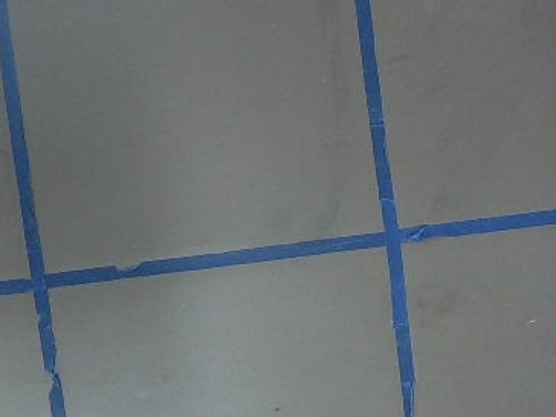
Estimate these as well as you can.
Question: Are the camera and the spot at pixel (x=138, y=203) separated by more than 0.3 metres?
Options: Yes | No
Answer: Yes

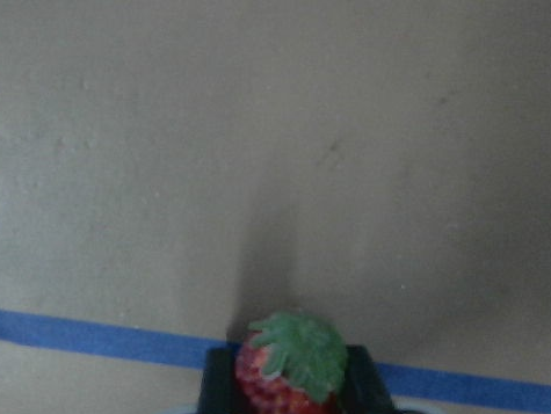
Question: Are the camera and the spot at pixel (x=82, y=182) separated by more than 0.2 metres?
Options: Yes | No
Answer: No

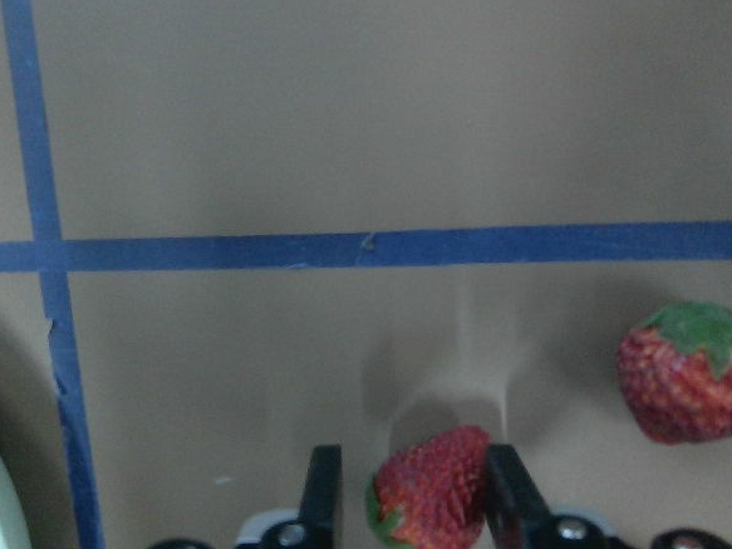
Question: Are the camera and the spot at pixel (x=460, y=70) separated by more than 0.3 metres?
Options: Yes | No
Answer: No

